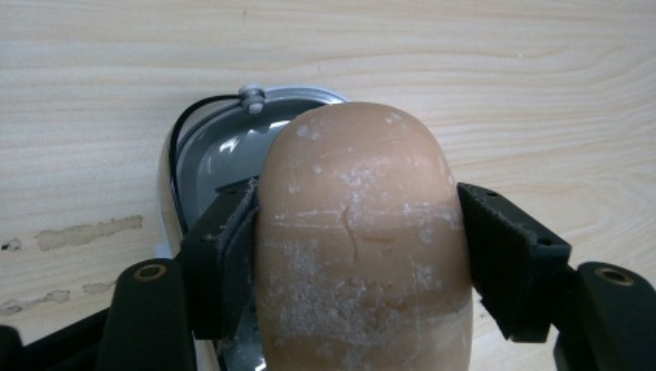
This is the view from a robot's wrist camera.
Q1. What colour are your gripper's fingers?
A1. Black

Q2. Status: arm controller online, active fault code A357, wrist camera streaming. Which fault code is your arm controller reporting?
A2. A357

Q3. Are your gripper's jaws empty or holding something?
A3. Holding something

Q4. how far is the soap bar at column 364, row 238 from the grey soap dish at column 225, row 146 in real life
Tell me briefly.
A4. About 8.5 cm apart.

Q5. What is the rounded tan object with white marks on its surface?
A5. It looks like a used bar of soap.

